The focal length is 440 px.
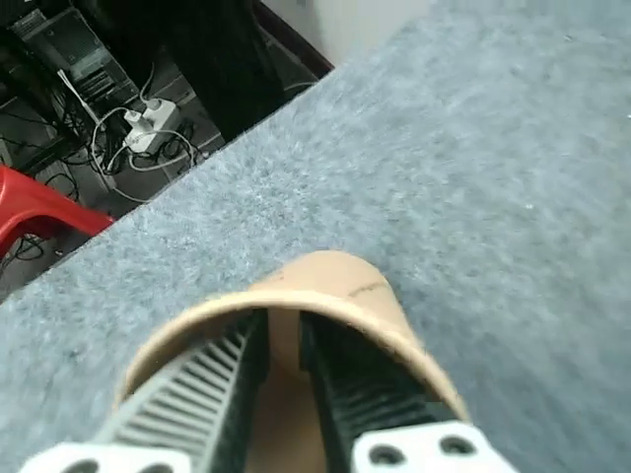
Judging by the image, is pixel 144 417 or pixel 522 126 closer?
pixel 144 417

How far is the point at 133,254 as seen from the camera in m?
0.20

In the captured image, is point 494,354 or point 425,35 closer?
point 494,354

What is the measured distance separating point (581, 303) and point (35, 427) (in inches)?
8.75

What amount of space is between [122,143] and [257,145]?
2.832ft

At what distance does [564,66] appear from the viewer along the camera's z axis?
19.8 centimetres

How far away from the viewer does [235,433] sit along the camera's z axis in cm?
9.1

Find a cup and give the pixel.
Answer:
(345, 286)

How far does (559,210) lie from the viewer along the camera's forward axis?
176mm

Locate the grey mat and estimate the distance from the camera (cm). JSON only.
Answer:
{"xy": [473, 148], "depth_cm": 19.2}

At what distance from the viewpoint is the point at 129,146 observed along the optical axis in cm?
94.9

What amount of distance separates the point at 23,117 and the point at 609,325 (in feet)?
4.00

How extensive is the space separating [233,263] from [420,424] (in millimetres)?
128

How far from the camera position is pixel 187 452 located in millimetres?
76

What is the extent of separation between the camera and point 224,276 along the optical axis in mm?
193

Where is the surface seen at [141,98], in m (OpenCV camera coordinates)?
(-0.382, -0.311, 0.992)

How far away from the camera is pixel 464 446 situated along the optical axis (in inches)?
2.97

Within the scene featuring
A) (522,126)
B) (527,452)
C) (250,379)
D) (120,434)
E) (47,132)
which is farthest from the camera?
(47,132)

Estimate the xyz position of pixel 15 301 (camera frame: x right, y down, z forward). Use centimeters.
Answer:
(-14.0, 2.9, 20.9)
